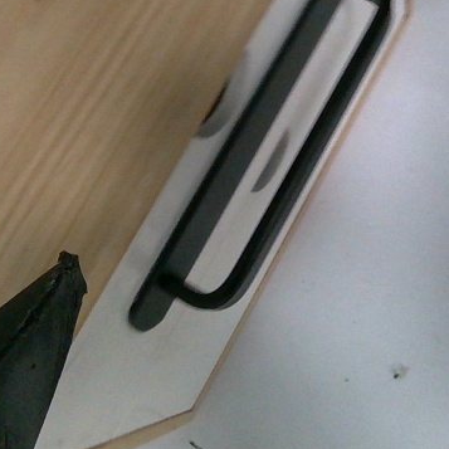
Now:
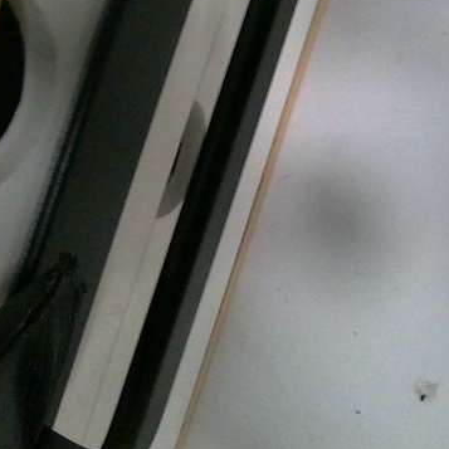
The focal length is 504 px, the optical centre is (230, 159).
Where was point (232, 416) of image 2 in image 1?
[250, 370]
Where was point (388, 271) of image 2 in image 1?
[385, 280]
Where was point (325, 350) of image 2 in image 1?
[329, 330]
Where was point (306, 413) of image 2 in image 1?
[307, 375]
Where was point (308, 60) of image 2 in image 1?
[354, 124]
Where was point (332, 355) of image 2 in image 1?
[334, 335]
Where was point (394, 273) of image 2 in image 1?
[390, 283]
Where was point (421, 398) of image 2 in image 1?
[395, 376]
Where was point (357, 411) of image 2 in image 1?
[346, 380]
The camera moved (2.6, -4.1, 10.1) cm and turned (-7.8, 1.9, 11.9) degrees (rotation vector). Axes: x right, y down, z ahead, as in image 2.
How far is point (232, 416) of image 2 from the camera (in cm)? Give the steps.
In image 1: (250, 370)
Lens distortion: small
Corrected for the turn = (250, 370) rotated by (7.8, -1.9, -11.9) degrees = (267, 287)
Parallax in y = 287 − 416 = -129 px
Pixels from centre = 287 − 159 = 128 px
Depth = (focal length × move down − pixels from centre × move ahead) / parallax = (504 × (-4.1) − 128 × 10.1) / (-129) = (-2066.4 − 1292.8) / (-129) = -3359.2 / (-129) = 26.0 cm
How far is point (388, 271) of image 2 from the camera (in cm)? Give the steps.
In image 1: (385, 280)
Lens distortion: small
Corrected for the turn = (385, 280) rotated by (7.8, -1.9, -11.9) degrees = (378, 177)
Parallax in y = 177 − 271 = -94 px
Pixels from centre = 177 − 159 = 18 px
Depth = (focal length × move down − pixels from centre × move ahead) / parallax = (504 × (-4.1) − 18 × 10.1) / (-94) = (-2066.4 − 181.8) / (-94) = -2248.2 / (-94) = 23.9 cm
